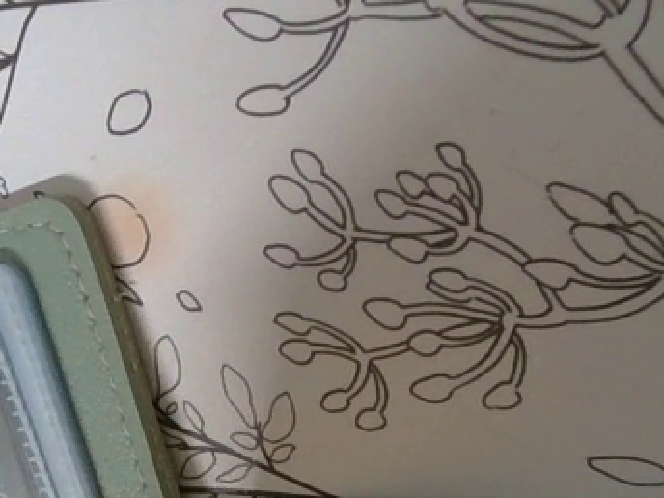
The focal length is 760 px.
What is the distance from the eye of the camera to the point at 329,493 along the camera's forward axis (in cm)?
8.5

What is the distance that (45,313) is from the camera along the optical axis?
8.7cm

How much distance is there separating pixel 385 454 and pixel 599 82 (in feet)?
0.14

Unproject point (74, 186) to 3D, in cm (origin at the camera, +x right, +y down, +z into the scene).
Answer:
(-3.0, -0.7, 8.5)

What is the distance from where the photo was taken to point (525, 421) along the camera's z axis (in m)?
0.07

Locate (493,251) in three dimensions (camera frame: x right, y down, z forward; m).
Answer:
(0.015, 0.000, 0.072)

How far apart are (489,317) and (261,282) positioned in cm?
2.4

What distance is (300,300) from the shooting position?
0.08 meters

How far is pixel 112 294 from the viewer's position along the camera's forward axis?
0.09m

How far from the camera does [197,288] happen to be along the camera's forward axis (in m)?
0.08

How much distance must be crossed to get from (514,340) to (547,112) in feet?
0.07

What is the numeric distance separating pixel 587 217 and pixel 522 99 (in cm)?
1.2

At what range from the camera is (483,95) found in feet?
0.23

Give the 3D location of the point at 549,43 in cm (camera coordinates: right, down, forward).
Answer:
(1.8, -1.7, 6.7)

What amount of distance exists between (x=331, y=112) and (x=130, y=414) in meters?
0.04

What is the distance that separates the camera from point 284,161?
0.08 metres

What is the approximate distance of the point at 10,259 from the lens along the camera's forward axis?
0.284 ft

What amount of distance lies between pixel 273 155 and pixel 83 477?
46 mm
